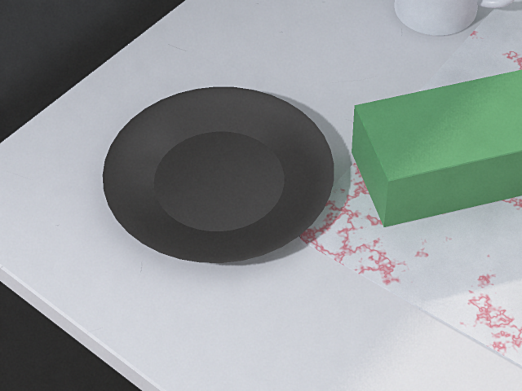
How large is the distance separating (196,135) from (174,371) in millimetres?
234

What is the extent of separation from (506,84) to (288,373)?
0.308 metres

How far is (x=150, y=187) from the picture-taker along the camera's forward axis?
1021mm

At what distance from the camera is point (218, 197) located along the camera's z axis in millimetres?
1014

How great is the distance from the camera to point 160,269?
97.6 centimetres

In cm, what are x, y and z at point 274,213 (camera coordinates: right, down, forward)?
(1.1, 1.4, 100.0)

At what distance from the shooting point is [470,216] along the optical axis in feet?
3.290

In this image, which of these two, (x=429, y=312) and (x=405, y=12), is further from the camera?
(x=405, y=12)

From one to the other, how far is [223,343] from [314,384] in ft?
0.256

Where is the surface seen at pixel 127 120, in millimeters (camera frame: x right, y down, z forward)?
(-118, -67, 1080)

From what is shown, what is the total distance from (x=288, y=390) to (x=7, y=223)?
0.918 ft

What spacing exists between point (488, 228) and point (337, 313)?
0.490 feet

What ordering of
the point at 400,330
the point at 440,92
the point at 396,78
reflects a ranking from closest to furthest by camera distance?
the point at 400,330, the point at 440,92, the point at 396,78

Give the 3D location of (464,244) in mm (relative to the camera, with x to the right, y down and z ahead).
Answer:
(164, 40, 984)

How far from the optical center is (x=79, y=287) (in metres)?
0.967

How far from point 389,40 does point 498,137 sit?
0.665 feet

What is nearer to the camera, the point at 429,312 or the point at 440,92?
the point at 429,312

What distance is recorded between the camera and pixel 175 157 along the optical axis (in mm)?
1043

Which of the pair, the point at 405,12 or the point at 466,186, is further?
the point at 405,12

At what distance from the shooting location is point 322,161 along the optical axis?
3.354ft

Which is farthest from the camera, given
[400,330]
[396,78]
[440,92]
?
[396,78]

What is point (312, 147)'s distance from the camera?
103.4cm

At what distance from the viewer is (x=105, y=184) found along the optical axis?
100.8cm
